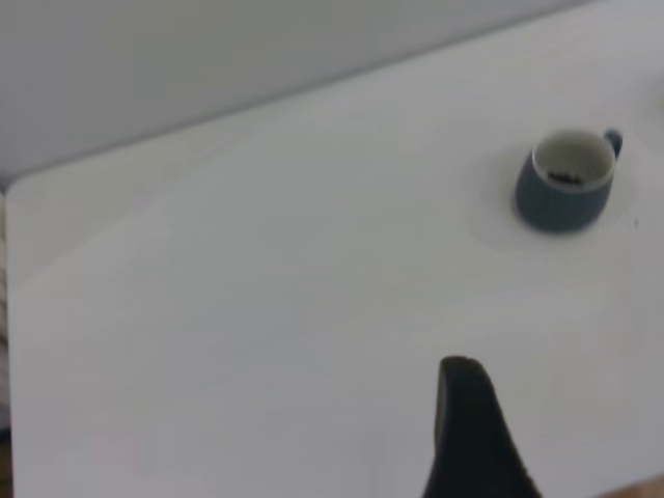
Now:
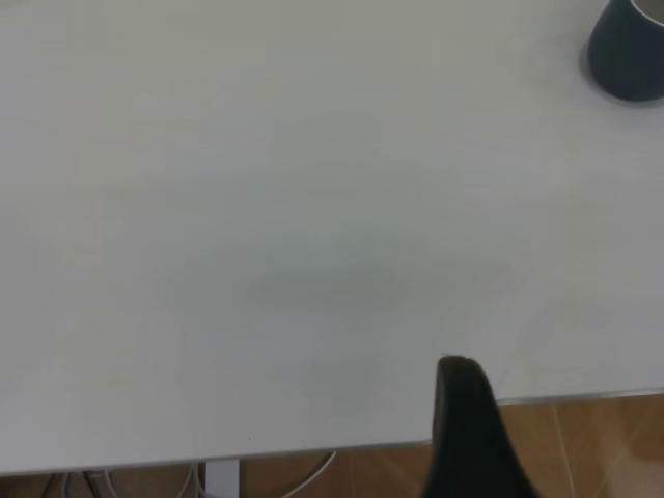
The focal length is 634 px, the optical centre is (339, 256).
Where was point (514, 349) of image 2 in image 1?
hidden
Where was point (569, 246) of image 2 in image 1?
[541, 377]
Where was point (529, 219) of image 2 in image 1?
[504, 361]
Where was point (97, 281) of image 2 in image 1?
out of view
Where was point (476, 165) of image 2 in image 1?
[450, 323]
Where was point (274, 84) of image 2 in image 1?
[270, 293]
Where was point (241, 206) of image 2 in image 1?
[271, 410]
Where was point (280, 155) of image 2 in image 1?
[291, 355]
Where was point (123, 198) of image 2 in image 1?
[174, 429]
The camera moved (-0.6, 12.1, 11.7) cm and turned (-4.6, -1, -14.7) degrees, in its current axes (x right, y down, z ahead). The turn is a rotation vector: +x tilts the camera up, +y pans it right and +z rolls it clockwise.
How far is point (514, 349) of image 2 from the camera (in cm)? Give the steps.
Same point in image 1: hidden, so can't triangulate
Depth by eye ≈ 46.6 cm
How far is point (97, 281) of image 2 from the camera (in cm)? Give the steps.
Same point in image 1: out of view, so can't triangulate
Depth by eye ≈ 49.2 cm
